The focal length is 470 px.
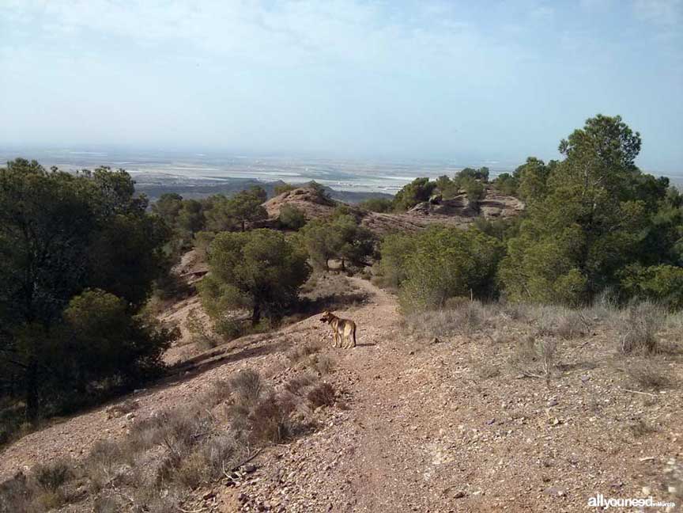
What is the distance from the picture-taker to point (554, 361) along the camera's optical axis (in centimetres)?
750

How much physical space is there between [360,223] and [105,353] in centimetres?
2849

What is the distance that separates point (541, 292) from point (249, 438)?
380 inches

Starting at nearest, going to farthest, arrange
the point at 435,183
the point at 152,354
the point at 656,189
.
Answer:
the point at 152,354 < the point at 656,189 < the point at 435,183

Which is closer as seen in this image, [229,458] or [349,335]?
[229,458]

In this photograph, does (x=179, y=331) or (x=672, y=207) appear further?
(x=672, y=207)

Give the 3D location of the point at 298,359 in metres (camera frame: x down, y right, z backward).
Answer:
(2.39, -1.00, -10.80)

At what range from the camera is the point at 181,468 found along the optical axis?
624cm

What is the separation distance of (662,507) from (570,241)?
34.6ft

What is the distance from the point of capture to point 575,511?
13.6 ft

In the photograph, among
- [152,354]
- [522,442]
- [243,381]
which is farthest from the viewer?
[152,354]

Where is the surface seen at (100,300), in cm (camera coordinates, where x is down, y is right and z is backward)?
(124, -680, -1316)

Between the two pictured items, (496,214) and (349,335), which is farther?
(496,214)

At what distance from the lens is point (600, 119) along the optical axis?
55.8 feet

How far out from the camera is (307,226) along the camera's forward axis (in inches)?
1294

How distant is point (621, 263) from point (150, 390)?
1378 cm

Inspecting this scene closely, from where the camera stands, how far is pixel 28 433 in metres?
10.9

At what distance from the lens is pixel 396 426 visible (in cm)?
674

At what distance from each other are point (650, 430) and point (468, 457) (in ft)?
6.51

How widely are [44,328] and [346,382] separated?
981 centimetres

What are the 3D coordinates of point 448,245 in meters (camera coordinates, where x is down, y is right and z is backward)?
(-0.36, 3.62, -15.77)

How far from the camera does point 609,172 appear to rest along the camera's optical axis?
606 inches

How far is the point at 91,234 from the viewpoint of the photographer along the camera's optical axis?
14727mm
